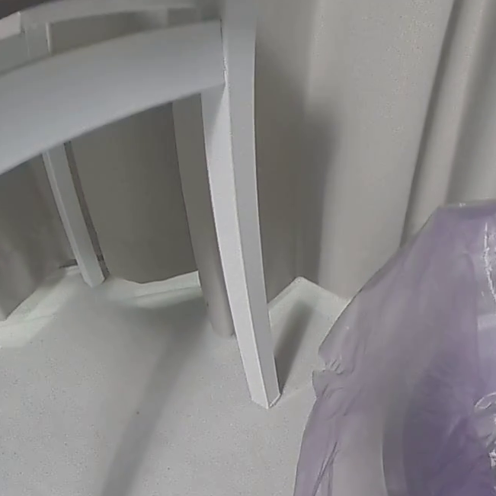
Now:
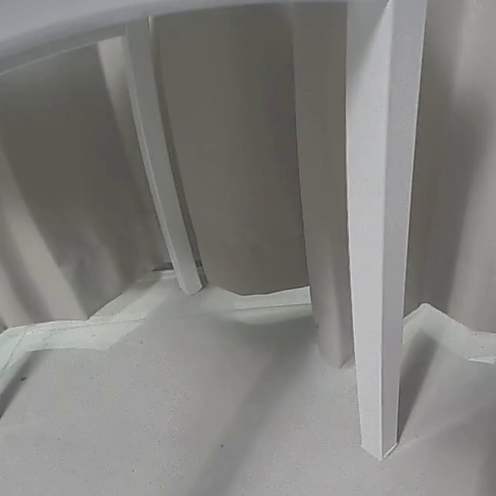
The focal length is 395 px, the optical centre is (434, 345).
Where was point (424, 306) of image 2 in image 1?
[299, 280]
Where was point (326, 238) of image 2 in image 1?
[207, 234]
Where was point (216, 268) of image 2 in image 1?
[117, 261]
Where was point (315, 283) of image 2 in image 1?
[202, 269]
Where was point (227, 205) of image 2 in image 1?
[123, 207]
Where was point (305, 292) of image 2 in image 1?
[195, 277]
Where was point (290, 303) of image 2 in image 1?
[183, 287]
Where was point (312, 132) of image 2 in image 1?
[189, 153]
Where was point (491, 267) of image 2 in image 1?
[348, 245]
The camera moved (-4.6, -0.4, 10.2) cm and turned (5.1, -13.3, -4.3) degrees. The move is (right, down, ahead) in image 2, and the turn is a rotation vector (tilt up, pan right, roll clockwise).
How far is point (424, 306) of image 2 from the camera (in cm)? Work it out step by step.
Same point in image 1: (299, 280)
Lens distortion: too large to triangulate
Depth ≈ 49.0 cm
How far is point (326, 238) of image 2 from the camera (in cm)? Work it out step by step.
Same point in image 1: (207, 234)
Lens distortion: too large to triangulate
Depth ≈ 33.0 cm
